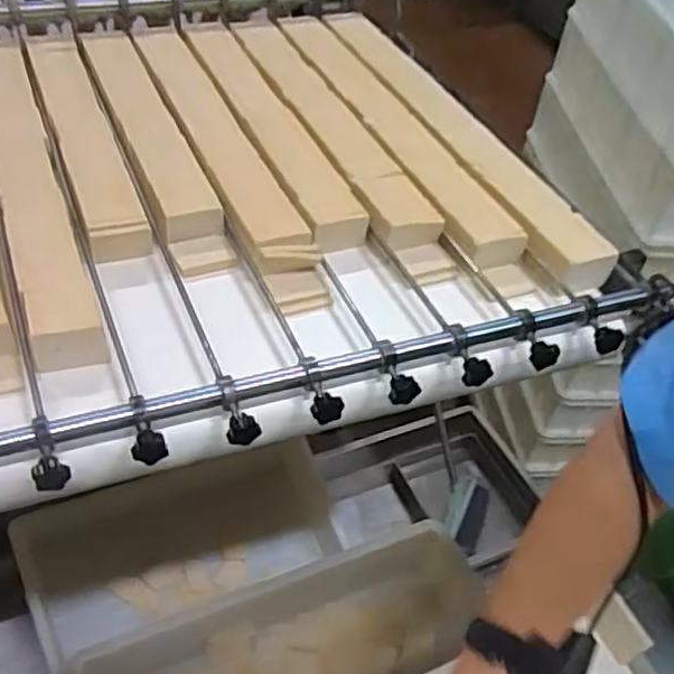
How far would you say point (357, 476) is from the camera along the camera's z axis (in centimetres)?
190.8

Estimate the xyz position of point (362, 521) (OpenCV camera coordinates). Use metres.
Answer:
(0.064, 0.475, 1.798)

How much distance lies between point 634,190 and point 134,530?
1.259 m

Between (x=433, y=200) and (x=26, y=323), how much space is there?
56.1 centimetres

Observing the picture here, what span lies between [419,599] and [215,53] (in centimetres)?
102.9

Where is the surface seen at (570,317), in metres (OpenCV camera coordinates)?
(0.289, -0.017, 0.936)

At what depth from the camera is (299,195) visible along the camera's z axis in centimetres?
107.7

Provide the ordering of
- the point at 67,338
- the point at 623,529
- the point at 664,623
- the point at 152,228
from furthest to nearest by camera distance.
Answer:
the point at 152,228
the point at 67,338
the point at 664,623
the point at 623,529

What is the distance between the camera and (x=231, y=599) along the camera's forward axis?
1.115 metres

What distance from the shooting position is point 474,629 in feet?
1.741

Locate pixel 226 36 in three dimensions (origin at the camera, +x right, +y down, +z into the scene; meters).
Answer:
(-0.203, -0.527, 1.417)

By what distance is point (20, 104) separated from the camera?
116.8 centimetres

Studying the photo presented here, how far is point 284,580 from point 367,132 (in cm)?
71.9

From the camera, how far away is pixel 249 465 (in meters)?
1.754

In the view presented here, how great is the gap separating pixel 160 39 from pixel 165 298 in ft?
2.038

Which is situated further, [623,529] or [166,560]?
[166,560]

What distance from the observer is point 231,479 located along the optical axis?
1.735m

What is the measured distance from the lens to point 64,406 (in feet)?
2.607

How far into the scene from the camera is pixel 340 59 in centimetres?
133.6

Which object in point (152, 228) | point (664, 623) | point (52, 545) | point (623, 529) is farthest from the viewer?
point (52, 545)

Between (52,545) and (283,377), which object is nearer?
(283,377)

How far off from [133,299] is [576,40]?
50.95 inches

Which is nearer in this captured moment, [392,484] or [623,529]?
[623,529]
